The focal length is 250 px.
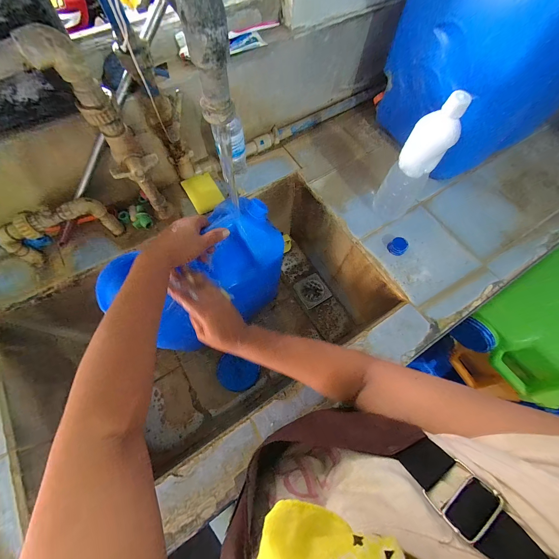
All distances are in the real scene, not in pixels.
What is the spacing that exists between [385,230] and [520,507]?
0.511 meters

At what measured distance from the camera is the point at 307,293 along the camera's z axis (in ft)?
2.718

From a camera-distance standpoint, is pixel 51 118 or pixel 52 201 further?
pixel 52 201

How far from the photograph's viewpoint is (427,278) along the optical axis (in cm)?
54.5

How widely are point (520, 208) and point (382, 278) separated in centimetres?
45.0

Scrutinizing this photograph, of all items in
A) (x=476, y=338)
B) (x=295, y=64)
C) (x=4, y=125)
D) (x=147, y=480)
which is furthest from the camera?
(x=476, y=338)

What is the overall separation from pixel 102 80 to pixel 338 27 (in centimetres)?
51.0

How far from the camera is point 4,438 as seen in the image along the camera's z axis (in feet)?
1.383

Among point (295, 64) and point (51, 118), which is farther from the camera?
point (295, 64)

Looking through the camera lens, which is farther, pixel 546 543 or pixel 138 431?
pixel 138 431

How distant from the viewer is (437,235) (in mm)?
566

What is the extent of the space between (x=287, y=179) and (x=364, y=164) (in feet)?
0.696

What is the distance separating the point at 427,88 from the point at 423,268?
388mm

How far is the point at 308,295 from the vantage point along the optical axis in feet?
2.710

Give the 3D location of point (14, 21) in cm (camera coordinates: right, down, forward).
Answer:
(-28.2, -27.5, 26.4)

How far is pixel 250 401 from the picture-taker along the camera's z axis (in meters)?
0.705

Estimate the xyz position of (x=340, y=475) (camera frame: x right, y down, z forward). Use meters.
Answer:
(0.051, 0.163, 0.207)

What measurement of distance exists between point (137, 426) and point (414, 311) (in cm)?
49.9

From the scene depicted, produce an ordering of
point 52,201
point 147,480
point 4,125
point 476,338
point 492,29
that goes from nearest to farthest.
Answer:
point 147,480 → point 4,125 → point 492,29 → point 52,201 → point 476,338

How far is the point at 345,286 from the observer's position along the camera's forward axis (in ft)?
2.394

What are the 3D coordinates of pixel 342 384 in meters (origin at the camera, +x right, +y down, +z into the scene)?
(0.088, 0.145, 0.343)

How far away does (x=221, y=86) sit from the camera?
0.220m

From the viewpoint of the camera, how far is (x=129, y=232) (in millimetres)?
578
